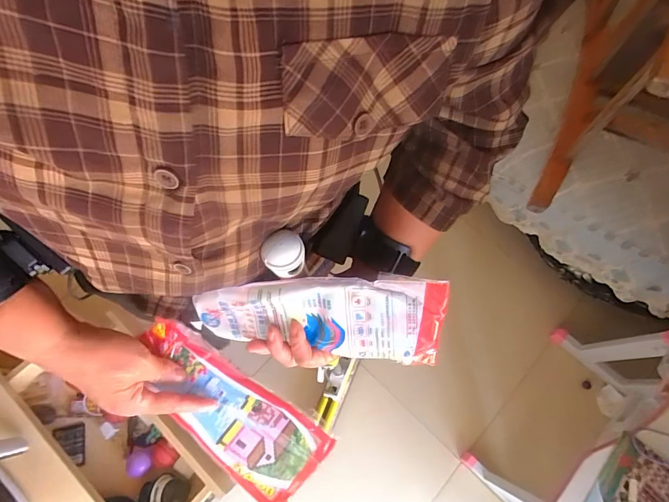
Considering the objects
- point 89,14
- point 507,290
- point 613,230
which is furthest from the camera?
point 507,290

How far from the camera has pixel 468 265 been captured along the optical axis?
5.859 ft

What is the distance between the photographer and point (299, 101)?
192 mm

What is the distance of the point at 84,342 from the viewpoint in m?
0.310

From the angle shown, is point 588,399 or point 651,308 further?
point 588,399

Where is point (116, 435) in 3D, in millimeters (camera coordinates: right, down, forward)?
(-486, 413, 883)

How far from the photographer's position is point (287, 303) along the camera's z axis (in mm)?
338

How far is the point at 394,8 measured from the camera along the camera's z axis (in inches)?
7.42

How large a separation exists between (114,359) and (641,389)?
1.428 metres

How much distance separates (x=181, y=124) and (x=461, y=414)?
4.323 ft

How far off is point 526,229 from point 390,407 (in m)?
0.687

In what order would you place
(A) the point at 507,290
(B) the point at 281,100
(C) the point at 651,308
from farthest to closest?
(A) the point at 507,290 > (C) the point at 651,308 > (B) the point at 281,100

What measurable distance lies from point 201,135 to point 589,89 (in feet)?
3.658

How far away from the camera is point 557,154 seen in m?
1.001

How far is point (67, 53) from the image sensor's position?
6.26 inches

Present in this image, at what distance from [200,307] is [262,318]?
61mm

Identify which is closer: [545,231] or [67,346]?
[67,346]

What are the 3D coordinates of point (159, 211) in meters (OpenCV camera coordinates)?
(-0.095, -0.021, 0.215)

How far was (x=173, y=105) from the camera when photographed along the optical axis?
175mm

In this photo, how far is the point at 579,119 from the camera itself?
0.993 metres

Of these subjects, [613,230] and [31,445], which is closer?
[31,445]

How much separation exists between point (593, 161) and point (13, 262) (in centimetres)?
117.8

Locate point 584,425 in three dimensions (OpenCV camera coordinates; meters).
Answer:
(0.801, 0.560, 1.269)
